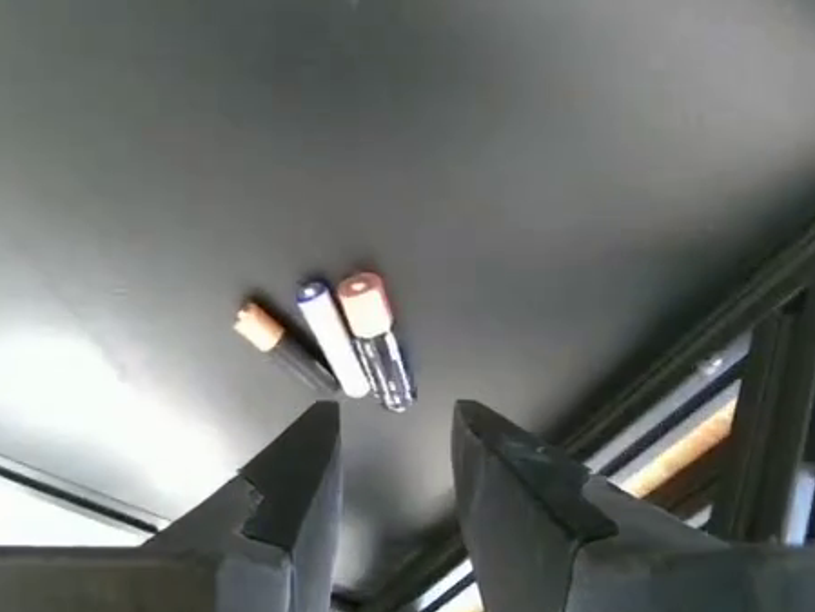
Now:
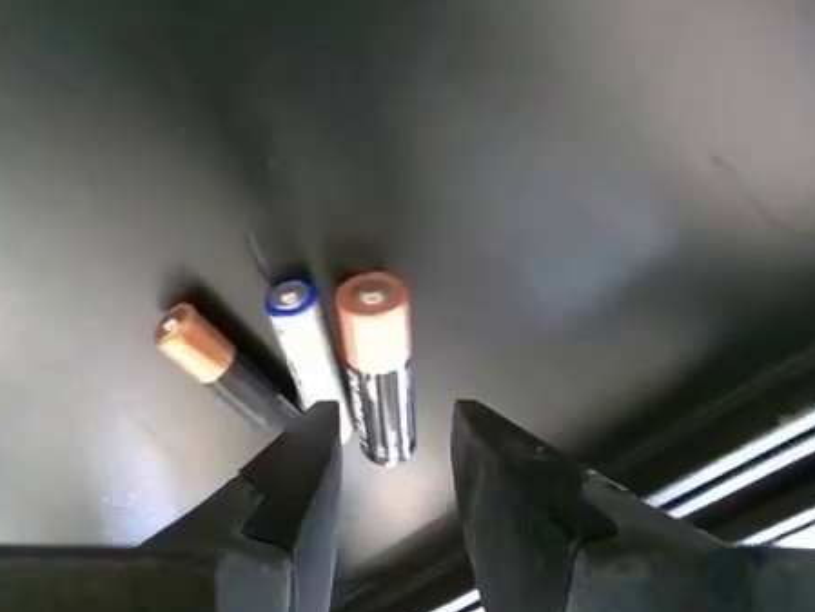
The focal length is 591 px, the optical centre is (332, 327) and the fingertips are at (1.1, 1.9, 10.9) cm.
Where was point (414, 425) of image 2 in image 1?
[413, 381]
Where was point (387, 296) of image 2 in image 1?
[367, 284]
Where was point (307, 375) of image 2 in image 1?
[328, 345]
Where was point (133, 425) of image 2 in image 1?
[218, 382]
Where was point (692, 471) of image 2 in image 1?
[642, 417]
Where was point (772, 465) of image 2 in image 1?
[703, 411]
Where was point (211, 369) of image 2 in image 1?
[267, 342]
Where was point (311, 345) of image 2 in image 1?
[330, 325]
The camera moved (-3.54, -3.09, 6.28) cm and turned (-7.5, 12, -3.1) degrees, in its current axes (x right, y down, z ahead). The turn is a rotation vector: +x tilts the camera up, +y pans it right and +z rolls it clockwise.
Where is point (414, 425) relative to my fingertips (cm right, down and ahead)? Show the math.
Match in image 1: (413, 381)
Lens distortion: small
With the camera's turn undone = (413, 381) rotated by (7.5, -12, 3.1) degrees = (288, 304)
Shift in x = 288 - 414 = -126 px
Pixels from centre = 288 - 332 = -44 px
Depth = (focal length * move right - pixels from centre * move ahead) / shift = (591 * (-3.54) - (-44) * 6.28) / (-126) = (-2092.14 - (-276.32)) / (-126) = -1815.82 / (-126) = 14.4 cm
Right of the camera = (x - centre x) * depth / focal length = (414 - 332) * 14.4 / 591 = 2.0 cm
Down from the camera = (y - centre y) * depth / focal length = (425 - 327) * 14.4 / 591 = 2.4 cm
From the fingertips = (right, down, depth) - fingertips = (2.0, 2.4, 14.4) - (1.1, 1.9, 10.9) = (0.9, 0.5, 3.5) cm
Between the fingers? no
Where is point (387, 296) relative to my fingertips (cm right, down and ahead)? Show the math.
Match in image 1: (367, 284)
Lens distortion: small
With the camera's turn undone = (367, 284) rotated by (7.5, -12, 3.1) degrees = (246, 203)
Shift in x = 246 - 387 = -141 px
Pixels from centre = 246 - 332 = -86 px
Depth = (focal length * move right - pixels from centre * move ahead) / shift = (591 * (-3.54) - (-86) * 6.28) / (-141) = (-2092.14 - (-540.08)) / (-141) = -1552.06 / (-141) = 11.0 cm
Right of the camera = (x - centre x) * depth / focal length = (387 - 332) * 11.0 / 591 = 1.0 cm
Down from the camera = (y - centre y) * depth / focal length = (296 - 327) * 11.0 / 591 = -0.6 cm
From the fingertips = (right, down, depth) - fingertips = (1.0, -0.6, 11.0) - (1.1, 1.9, 10.9) = (-0.1, -2.5, 0.1) cm
Between the fingers? no
